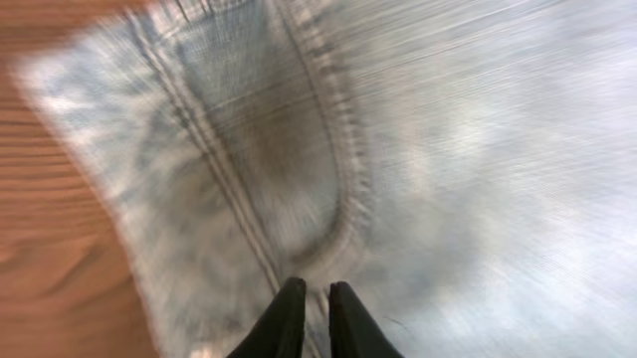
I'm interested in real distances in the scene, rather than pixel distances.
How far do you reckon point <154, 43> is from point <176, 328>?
About 4.7 inches
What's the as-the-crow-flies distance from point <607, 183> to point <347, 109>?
About 4.6 inches
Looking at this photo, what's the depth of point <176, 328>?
About 5.6 inches
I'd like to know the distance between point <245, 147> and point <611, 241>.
About 6.4 inches
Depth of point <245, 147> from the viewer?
About 5.1 inches
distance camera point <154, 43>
About 4.8 inches
